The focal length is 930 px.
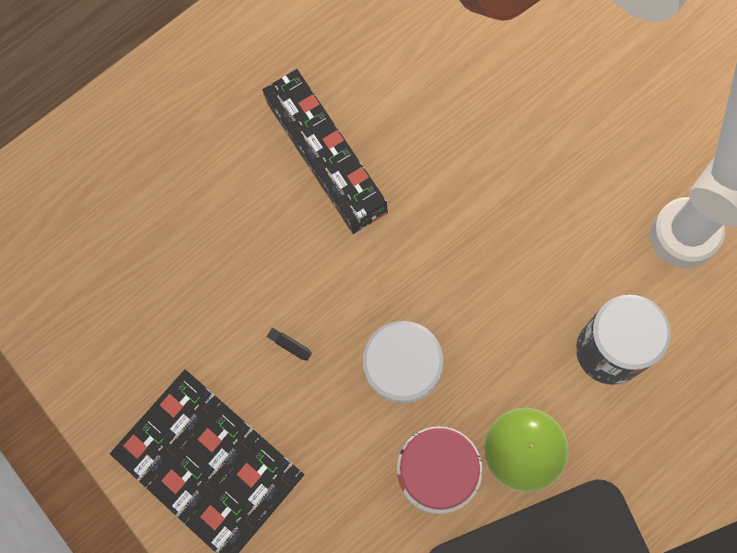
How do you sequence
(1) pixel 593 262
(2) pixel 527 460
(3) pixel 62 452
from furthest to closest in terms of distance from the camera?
(3) pixel 62 452, (1) pixel 593 262, (2) pixel 527 460

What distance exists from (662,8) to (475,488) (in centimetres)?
50.3

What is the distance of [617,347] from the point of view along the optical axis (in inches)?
35.20

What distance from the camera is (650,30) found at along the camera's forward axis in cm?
109.8

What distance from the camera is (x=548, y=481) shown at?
3.007 feet

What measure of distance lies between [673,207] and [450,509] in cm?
40.9

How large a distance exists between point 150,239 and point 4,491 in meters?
0.855

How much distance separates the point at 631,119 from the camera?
3.514ft

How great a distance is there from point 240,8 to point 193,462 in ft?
1.788

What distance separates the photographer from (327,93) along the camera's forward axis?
3.605 feet

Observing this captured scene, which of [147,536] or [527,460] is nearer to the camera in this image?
[527,460]

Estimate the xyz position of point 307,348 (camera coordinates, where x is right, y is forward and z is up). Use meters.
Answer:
(-0.067, 1.014, -0.079)

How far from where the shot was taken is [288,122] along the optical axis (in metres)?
1.047

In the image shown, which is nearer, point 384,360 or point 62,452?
point 384,360

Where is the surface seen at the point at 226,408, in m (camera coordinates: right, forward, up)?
(-0.153, 0.999, -0.142)

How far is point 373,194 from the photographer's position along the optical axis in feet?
3.345

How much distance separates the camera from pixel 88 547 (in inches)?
69.38
